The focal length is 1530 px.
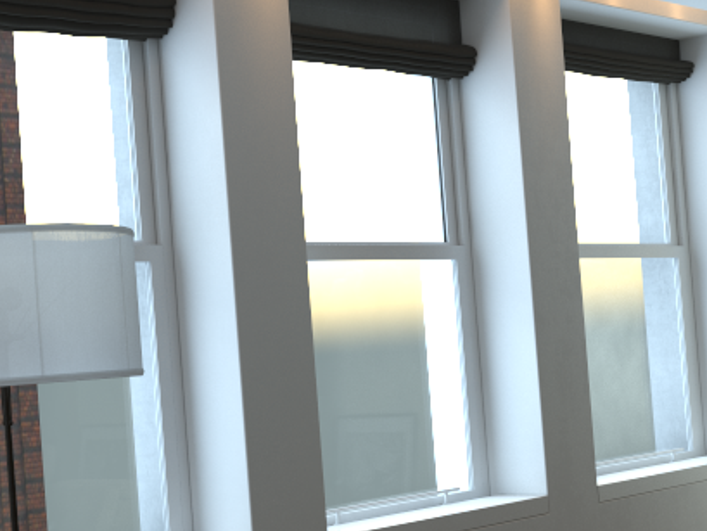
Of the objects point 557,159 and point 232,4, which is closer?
point 232,4

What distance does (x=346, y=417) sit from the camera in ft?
21.3

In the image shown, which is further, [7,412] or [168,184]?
[168,184]

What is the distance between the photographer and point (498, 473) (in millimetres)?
7126

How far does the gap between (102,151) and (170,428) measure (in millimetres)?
1071

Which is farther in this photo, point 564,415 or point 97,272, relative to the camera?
point 564,415

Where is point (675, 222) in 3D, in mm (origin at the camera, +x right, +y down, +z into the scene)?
(1792, -238, 8657)

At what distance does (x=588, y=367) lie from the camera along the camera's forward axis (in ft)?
25.8

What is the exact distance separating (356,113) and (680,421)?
113 inches

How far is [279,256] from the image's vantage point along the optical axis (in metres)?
5.83

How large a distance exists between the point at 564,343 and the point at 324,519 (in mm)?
1788

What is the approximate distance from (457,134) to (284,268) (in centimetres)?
170

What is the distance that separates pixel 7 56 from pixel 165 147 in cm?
74

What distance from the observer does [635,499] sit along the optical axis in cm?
746

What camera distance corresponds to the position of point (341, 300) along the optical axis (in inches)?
258

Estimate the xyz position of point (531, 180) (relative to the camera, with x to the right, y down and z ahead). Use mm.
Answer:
(811, -385, 7068)

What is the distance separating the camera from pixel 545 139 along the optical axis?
7180 mm

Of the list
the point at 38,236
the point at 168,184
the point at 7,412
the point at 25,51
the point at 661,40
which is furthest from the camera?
the point at 661,40

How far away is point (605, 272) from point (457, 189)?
48.6 inches

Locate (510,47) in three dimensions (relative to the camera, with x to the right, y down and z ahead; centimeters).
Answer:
(71, -99, 707)

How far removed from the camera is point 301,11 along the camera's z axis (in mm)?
6469

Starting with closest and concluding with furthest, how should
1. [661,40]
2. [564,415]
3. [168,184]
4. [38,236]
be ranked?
[38,236]
[168,184]
[564,415]
[661,40]

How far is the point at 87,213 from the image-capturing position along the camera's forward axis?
222 inches
